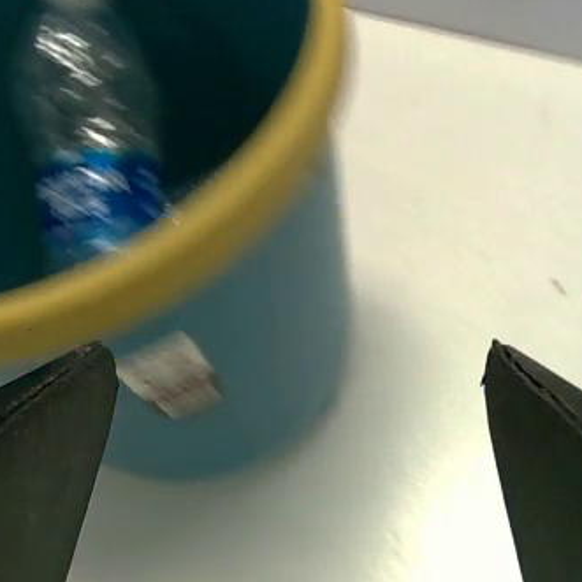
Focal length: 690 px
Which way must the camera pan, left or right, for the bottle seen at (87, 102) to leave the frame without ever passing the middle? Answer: Right.
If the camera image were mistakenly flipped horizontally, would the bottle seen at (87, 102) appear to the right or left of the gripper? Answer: Right.
